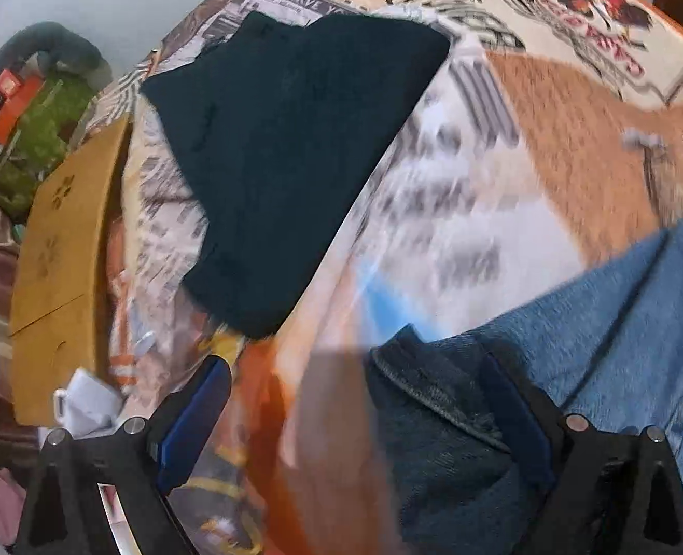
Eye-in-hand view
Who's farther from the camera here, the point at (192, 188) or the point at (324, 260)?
The point at (192, 188)

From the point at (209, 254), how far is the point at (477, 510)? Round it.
23 centimeters

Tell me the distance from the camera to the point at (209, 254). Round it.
23 centimeters

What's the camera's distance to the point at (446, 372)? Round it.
10 centimeters

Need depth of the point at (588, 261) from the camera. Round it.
11 centimeters

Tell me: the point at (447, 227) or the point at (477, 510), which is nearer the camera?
The point at (477, 510)

